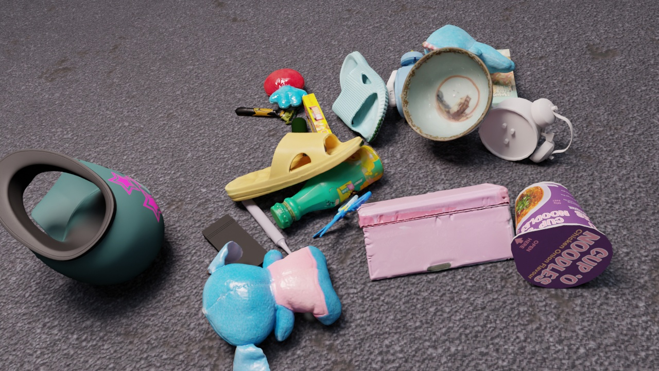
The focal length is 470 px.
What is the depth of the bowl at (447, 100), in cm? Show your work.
Endpoints: (446, 47), (446, 141)
Actual span ≈ 16.8 cm
Apparent span = 141 - 47 = 94 px
Distance from the camera = focal length × actual span / apparent span = 470 × 16.8 / 94 = 84.0 cm
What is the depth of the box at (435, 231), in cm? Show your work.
Endpoints: (365, 243), (511, 218)
Actual span ≈ 23.9 cm
Apparent span = √((511 - 365)² + (243 - 218)²) = 148 px
Distance from the camera = focal length × actual span / apparent span = 470 × 23.9 / 148 = 75.9 cm
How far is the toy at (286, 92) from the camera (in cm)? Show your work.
Endpoints: (265, 91), (306, 92)
Actual span ≈ 9.2 cm
Apparent span = √((306 - 265)² + (92 - 91)²) = 41 px
Distance from the camera = focal length × actual span / apparent span = 470 × 9.2 / 41 = 105.5 cm
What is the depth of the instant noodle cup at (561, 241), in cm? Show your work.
Endpoints: (558, 183), (558, 288)
Actual span ≈ 15.3 cm
Apparent span = 288 - 183 = 105 px
Distance from the camera = focal length × actual span / apparent span = 470 × 15.3 / 105 = 68.5 cm
